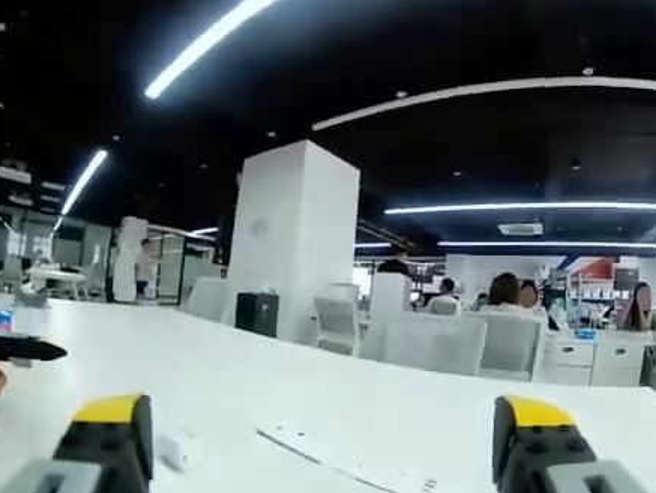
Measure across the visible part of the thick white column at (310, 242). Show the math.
Actual size ≈ 141.1 cm
Endpoints: (233, 233), (353, 248)
Apparent size = √((353 - 233)² + (248 - 233)²) = 121 px
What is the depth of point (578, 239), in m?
4.615
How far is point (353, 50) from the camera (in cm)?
216.4
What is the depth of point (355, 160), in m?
4.023
